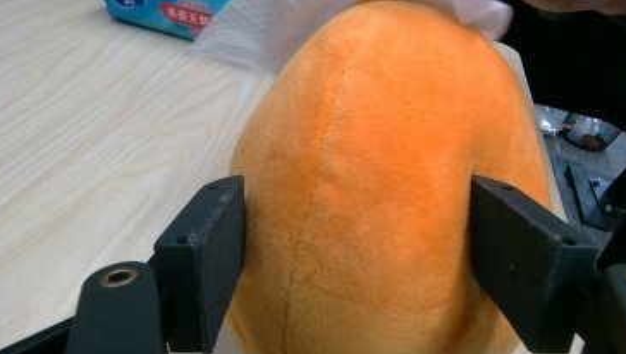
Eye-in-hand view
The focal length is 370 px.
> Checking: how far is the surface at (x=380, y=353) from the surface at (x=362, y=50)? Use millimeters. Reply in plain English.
Estimated: 72 millimetres.
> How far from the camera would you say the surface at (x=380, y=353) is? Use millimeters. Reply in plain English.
78 millimetres, roughly.
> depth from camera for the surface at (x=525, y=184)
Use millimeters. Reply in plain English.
About 105 millimetres.
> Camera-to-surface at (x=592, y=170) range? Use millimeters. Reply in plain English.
Its depth is about 1314 millimetres.
